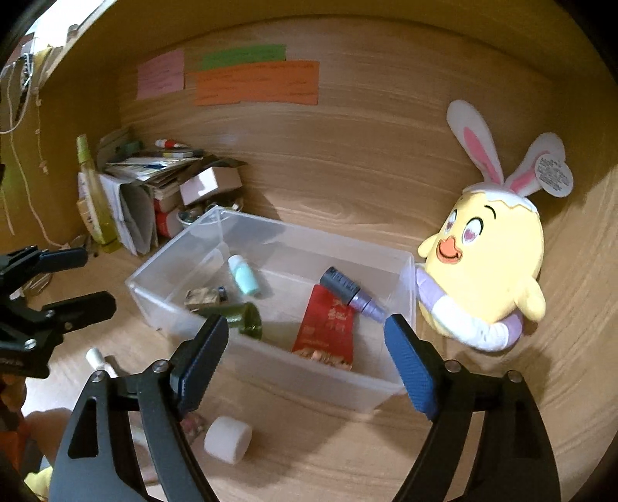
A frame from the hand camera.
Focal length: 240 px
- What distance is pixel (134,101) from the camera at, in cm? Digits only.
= 33.2
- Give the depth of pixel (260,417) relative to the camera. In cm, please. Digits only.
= 17.4
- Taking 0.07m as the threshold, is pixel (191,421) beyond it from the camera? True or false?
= True.
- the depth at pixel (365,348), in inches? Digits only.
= 9.3
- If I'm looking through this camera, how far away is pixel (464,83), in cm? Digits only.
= 18.4
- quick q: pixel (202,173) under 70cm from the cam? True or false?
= True.
